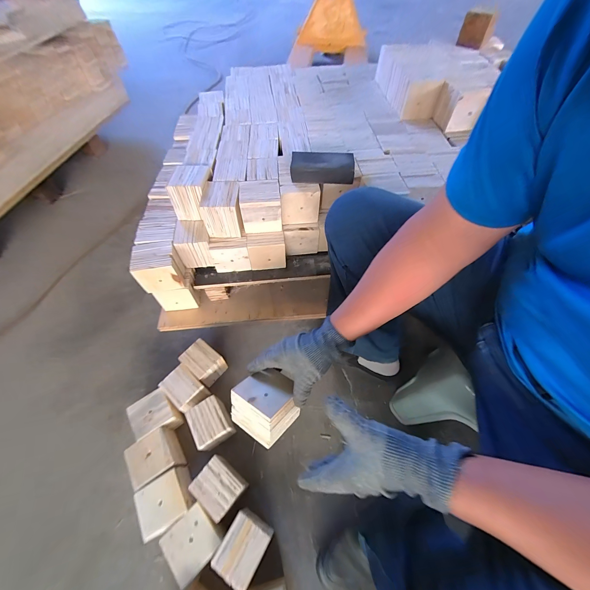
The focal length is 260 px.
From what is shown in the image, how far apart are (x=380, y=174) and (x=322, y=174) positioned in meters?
0.153

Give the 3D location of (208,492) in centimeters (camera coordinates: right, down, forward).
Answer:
(-18.4, 42.0, 56.3)

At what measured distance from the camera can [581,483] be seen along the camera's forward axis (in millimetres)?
246

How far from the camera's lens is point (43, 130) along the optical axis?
41.49 inches

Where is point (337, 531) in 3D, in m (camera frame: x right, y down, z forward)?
(0.094, 0.517, 0.579)

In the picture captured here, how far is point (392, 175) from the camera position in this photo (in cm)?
63.1

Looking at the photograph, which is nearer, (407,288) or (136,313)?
(407,288)

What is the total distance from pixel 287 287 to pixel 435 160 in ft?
1.626

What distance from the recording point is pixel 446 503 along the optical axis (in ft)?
0.866

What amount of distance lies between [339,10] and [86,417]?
264.3 centimetres

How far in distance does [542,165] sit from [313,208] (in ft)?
1.547

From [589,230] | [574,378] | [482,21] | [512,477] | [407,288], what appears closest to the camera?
[589,230]

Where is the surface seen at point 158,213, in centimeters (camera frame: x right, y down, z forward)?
(-35.0, -20.7, 67.5)

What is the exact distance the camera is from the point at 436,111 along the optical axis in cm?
75.7

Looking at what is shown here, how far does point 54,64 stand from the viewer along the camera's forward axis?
0.936 metres

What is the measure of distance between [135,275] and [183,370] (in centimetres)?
27.7

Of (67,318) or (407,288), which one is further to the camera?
(67,318)

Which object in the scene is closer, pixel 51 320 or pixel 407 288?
pixel 407 288

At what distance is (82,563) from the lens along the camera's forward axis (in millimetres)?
574

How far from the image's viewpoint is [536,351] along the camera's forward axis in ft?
0.885

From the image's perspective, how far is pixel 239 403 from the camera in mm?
455

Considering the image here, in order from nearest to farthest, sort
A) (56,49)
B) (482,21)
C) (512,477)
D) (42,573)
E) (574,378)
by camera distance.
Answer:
(574,378), (512,477), (42,573), (482,21), (56,49)

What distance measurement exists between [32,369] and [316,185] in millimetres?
1067
